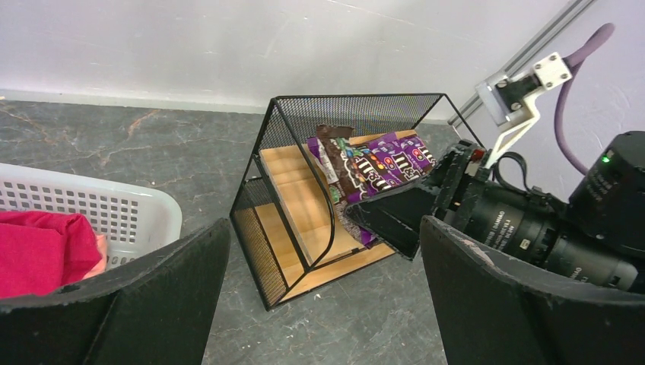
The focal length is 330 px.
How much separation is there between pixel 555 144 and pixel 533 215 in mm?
680

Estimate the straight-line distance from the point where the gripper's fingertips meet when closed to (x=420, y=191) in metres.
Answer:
0.137

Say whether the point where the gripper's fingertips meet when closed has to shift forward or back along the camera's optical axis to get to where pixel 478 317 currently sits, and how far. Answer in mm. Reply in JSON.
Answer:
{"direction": "back", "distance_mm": 56}

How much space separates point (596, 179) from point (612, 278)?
6.9 centimetres

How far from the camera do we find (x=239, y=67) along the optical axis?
589 mm

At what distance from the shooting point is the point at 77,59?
0.480m

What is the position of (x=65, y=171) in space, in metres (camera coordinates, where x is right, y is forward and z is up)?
(-0.360, 0.446, 0.017)

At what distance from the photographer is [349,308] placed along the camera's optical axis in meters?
0.515

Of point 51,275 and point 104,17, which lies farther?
point 104,17

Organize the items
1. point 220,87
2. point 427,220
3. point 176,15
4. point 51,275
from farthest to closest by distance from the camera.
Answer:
point 220,87, point 176,15, point 51,275, point 427,220

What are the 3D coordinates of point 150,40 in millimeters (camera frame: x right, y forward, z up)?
(-269, 495, 217)

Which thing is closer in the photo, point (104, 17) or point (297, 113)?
point (297, 113)

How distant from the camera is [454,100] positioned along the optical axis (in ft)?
2.998

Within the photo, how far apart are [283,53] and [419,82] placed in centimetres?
36.0

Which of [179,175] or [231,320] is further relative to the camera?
[179,175]

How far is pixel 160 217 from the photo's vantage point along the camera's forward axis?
15.00 inches

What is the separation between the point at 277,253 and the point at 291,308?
115 millimetres

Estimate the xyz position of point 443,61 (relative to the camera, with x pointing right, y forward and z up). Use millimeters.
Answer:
(268, 755, 283)

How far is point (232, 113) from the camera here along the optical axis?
630 millimetres

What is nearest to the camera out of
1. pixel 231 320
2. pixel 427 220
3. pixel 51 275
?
pixel 427 220

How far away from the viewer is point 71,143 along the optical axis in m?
0.471

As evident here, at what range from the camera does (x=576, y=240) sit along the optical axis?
218mm

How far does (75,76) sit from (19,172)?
240 mm

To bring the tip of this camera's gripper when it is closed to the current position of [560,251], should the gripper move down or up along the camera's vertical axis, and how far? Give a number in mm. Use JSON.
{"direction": "down", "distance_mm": 27}

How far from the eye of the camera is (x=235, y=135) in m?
0.603

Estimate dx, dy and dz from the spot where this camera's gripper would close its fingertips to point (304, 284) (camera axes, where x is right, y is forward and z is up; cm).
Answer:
(-3.2, 34.0, -13.1)

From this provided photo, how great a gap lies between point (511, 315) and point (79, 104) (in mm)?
630
